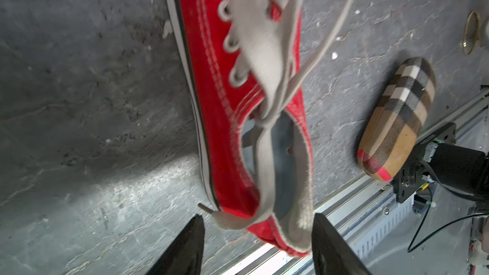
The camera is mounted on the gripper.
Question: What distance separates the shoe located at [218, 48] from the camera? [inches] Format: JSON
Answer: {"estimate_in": 4}

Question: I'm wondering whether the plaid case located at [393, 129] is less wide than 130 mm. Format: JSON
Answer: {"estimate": true}

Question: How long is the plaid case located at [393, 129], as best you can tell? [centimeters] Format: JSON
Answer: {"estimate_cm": 15}

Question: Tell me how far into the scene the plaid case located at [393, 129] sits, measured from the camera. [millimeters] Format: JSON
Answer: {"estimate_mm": 232}

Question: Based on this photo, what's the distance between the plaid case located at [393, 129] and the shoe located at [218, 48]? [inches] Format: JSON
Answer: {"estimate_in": 9}

